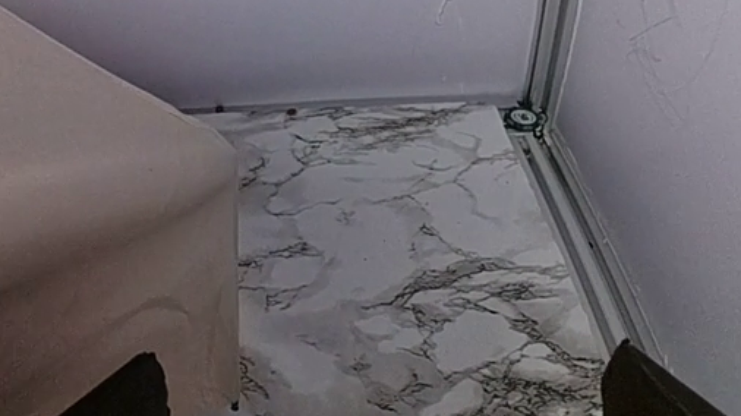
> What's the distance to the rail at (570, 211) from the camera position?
383mm
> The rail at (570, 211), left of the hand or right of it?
right
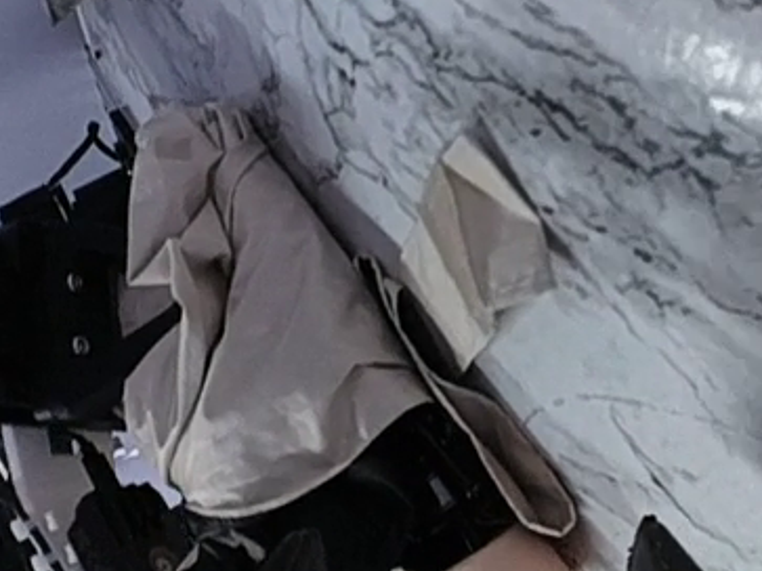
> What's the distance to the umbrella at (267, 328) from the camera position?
174mm
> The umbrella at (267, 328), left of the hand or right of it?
left
